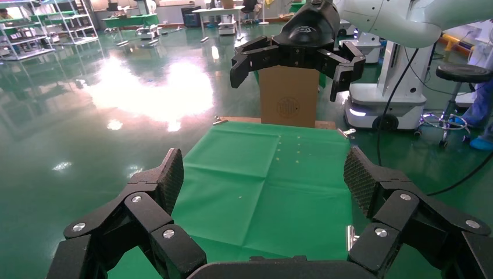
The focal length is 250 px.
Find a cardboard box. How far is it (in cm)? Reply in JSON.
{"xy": [288, 83], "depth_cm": 155.3}
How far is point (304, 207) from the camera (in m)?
0.695
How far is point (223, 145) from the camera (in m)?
0.953
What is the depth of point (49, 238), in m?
1.433
